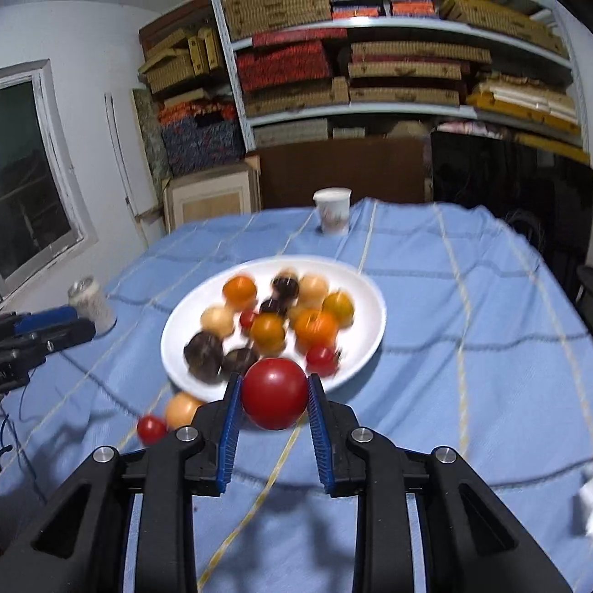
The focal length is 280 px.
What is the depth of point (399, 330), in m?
0.30
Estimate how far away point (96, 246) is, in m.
1.26
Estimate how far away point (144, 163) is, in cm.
141.6
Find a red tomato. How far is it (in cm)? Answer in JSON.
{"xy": [274, 393], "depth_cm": 10.9}
